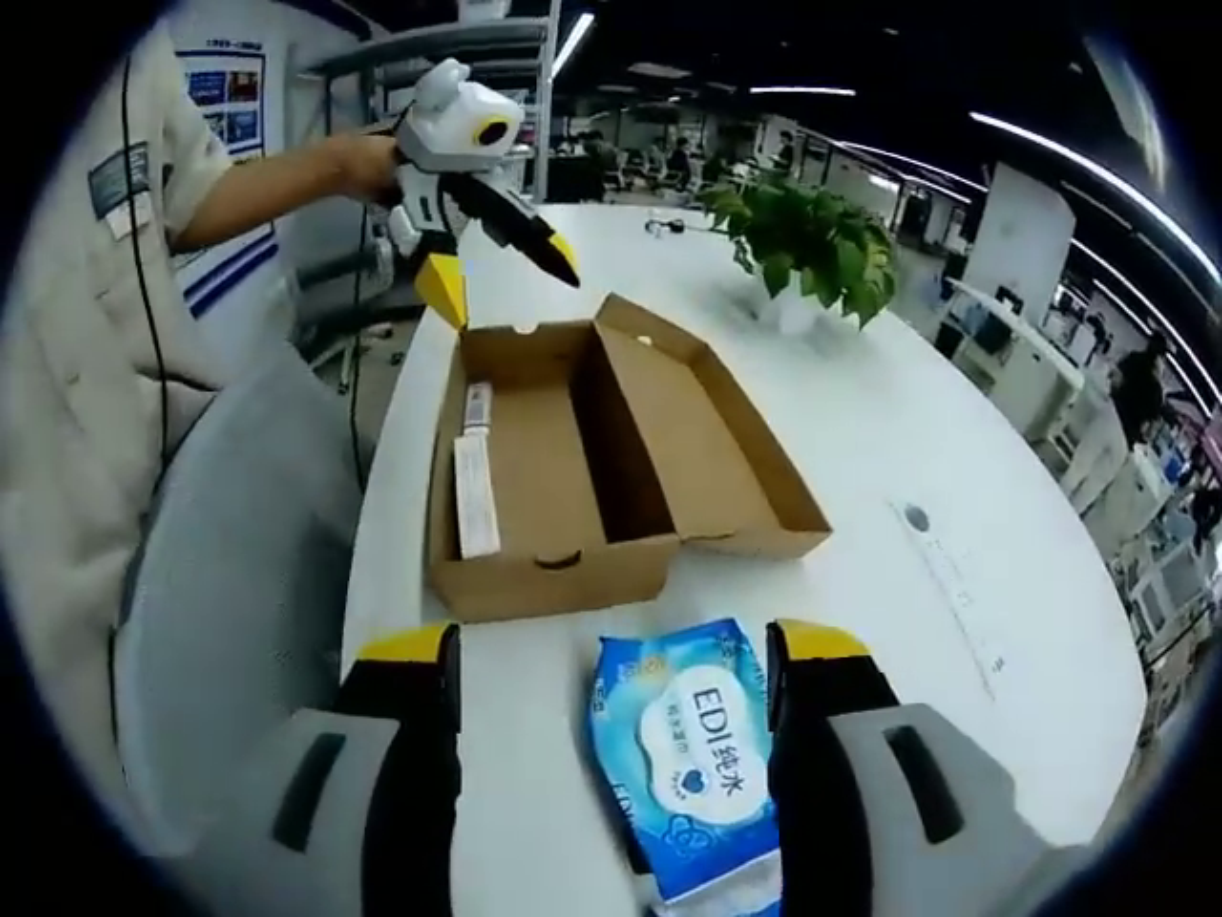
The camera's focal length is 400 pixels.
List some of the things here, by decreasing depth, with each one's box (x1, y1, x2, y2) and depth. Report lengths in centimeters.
1. gray chair: [292, 239, 424, 367], 155.2 cm
2. green potted plant: [699, 178, 895, 327], 51.6 cm
3. small white box: [462, 382, 493, 434], 41.8 cm
4. open cardboard box: [428, 294, 831, 623], 34.8 cm
5. small white box: [454, 434, 500, 560], 27.0 cm

